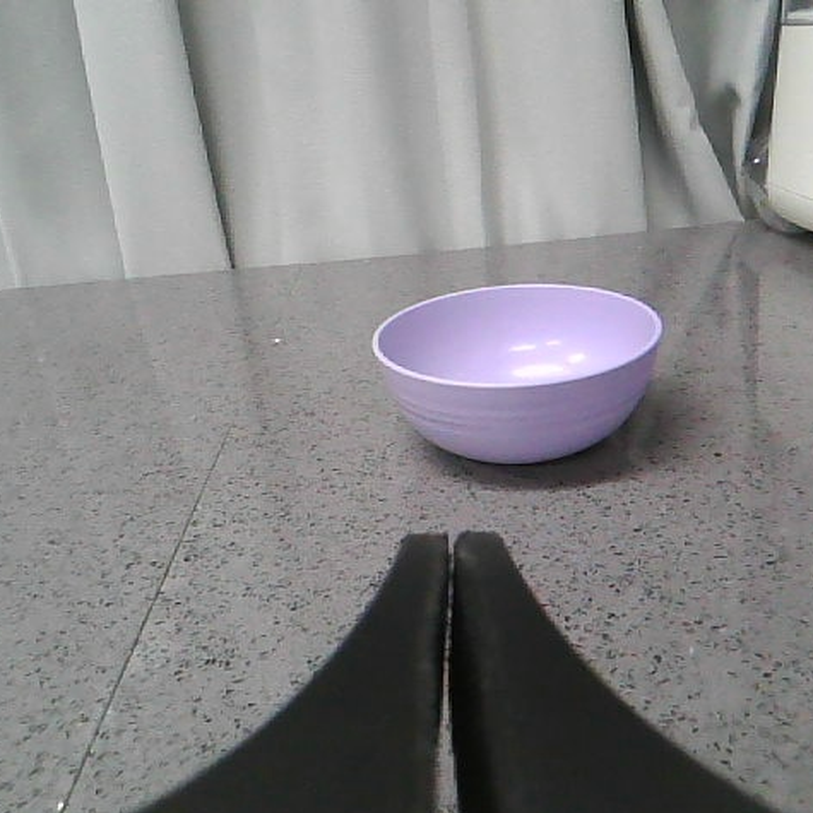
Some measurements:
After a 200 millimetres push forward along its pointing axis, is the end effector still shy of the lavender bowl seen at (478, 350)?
Yes
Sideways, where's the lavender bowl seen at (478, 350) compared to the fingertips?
Right by 17 millimetres
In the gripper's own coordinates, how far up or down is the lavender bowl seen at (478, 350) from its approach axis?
Down by 73 millimetres
